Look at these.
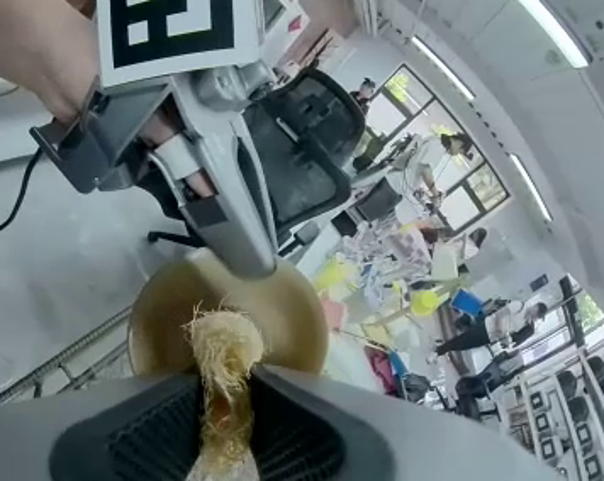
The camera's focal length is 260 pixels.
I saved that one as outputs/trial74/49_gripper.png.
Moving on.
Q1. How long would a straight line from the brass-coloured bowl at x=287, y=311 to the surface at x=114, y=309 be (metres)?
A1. 1.067 metres

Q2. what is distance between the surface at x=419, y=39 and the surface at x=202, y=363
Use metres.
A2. 4.137 metres

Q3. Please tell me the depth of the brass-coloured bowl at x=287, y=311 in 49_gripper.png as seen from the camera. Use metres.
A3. 0.170 metres

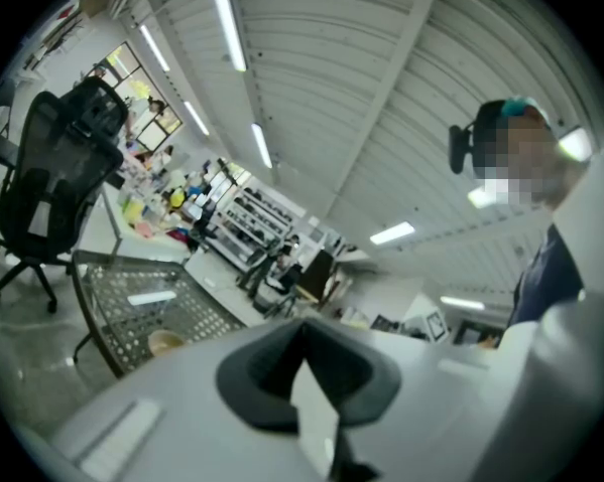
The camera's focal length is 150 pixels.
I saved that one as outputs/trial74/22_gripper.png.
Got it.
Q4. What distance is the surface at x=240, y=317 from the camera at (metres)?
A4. 1.891 metres

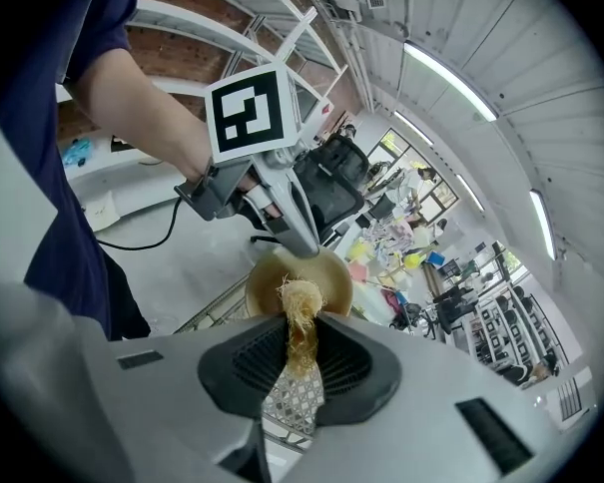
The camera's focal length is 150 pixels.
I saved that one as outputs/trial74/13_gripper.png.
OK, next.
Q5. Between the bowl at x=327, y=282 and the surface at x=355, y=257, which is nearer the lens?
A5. the bowl at x=327, y=282

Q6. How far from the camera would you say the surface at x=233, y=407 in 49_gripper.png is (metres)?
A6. 0.088 metres

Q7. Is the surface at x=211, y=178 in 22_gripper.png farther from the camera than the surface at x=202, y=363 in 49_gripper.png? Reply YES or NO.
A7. YES

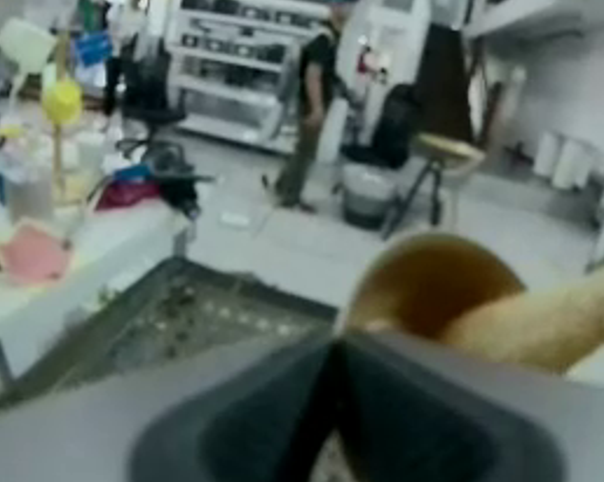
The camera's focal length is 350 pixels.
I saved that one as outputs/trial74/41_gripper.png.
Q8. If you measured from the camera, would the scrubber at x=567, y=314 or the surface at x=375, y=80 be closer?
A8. the scrubber at x=567, y=314

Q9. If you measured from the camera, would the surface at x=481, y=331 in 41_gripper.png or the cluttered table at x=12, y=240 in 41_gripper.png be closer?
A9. the surface at x=481, y=331 in 41_gripper.png

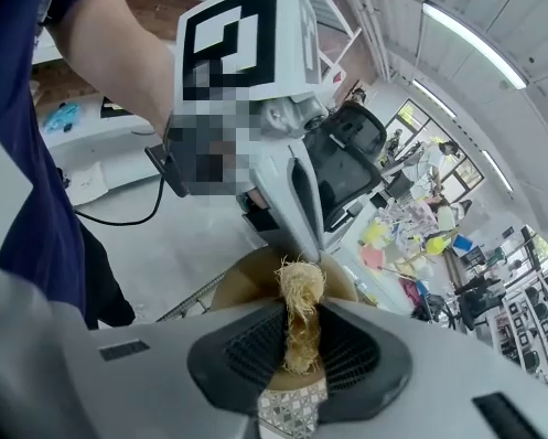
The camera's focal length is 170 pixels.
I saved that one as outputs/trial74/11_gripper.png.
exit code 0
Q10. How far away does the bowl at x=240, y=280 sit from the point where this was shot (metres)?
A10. 0.148 metres

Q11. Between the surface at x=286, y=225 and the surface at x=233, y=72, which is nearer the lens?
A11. the surface at x=233, y=72

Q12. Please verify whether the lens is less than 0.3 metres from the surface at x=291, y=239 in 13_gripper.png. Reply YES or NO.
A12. YES

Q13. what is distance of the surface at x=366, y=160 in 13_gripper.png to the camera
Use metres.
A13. 0.658 metres

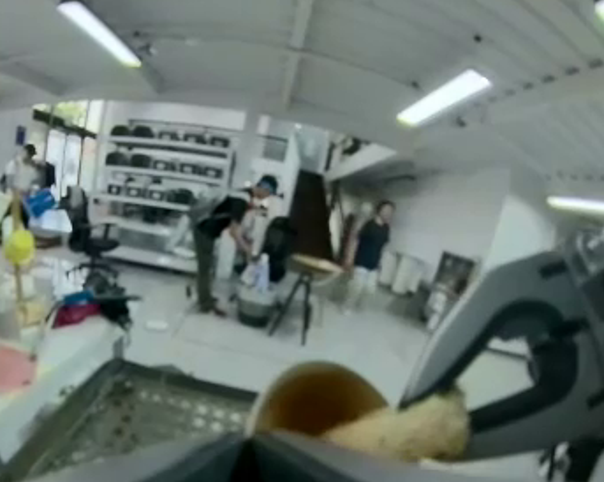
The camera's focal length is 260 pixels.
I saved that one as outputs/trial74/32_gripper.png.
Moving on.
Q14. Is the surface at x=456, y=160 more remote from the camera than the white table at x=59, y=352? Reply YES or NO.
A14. YES

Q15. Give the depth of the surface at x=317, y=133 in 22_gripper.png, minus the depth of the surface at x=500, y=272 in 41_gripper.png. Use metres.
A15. 1.911 metres

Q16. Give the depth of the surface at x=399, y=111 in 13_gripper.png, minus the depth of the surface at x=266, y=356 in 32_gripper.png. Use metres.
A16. 0.419 metres

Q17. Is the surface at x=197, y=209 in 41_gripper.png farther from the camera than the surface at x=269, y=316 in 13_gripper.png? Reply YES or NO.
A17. YES

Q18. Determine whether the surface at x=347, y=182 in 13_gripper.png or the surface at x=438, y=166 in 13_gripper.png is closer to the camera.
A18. the surface at x=347, y=182 in 13_gripper.png

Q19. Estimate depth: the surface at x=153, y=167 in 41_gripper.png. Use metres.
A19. 0.718 metres

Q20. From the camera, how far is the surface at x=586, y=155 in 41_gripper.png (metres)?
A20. 3.435 metres

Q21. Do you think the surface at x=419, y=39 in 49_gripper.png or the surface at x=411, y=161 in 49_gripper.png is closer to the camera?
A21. the surface at x=411, y=161 in 49_gripper.png

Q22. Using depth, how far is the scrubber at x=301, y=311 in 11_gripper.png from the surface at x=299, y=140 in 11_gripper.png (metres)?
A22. 0.132 metres

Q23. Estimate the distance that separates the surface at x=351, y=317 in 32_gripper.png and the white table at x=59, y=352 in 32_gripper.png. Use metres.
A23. 3.482 metres

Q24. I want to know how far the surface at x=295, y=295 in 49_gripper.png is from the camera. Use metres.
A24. 0.169 metres

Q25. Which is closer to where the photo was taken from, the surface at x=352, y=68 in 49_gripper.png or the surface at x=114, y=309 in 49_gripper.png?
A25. the surface at x=114, y=309 in 49_gripper.png

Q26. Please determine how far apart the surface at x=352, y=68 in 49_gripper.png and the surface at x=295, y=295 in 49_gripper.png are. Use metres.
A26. 5.133 metres

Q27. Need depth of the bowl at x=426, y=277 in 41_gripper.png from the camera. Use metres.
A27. 0.150 metres

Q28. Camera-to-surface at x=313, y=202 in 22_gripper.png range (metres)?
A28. 4.275 metres

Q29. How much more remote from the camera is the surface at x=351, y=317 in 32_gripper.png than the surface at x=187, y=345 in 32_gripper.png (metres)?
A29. 1.749 metres

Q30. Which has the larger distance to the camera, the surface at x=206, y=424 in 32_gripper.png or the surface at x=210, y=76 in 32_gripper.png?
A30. the surface at x=210, y=76 in 32_gripper.png

